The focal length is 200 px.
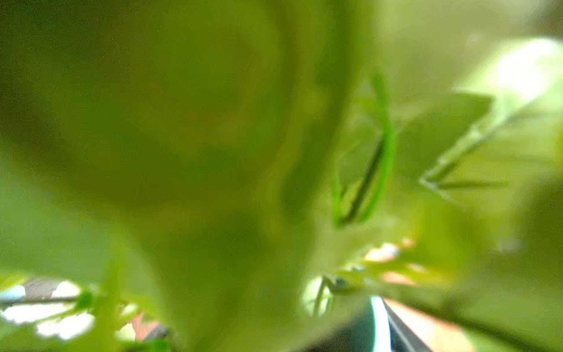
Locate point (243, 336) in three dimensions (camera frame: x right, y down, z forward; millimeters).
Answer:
(-17, 66, 87)

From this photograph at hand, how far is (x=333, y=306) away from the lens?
0.121 m

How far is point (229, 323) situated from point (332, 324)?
37 mm

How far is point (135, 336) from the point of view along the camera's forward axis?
0.240ft

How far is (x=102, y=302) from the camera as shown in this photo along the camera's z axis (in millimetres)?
67

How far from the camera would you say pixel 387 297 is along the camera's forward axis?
4.65 inches

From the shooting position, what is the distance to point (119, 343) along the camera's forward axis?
66 mm

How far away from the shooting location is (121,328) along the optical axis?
0.223 feet

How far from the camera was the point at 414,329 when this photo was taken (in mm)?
133

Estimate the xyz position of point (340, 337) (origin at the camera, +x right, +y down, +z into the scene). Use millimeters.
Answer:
(19, 49, 65)

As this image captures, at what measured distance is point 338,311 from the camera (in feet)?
0.405

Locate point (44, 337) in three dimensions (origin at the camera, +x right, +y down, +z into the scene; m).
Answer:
(-0.071, 0.045, 0.058)

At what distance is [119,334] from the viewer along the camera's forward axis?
0.067 m
